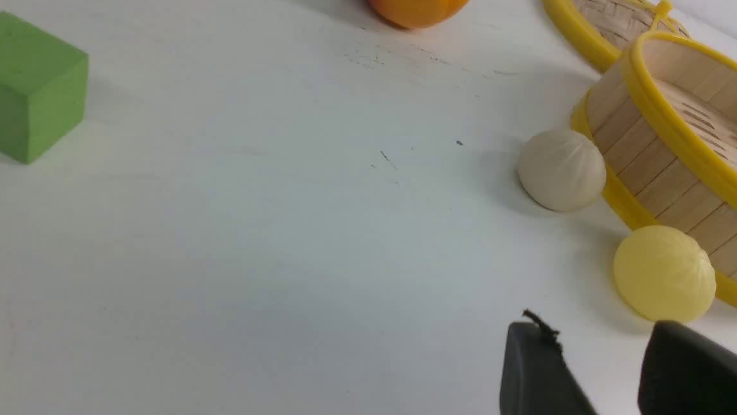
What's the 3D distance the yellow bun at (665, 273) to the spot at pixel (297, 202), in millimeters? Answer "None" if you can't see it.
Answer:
around 188mm
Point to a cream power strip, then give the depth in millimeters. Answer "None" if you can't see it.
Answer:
None
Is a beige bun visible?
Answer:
yes
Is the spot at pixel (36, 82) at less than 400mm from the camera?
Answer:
yes
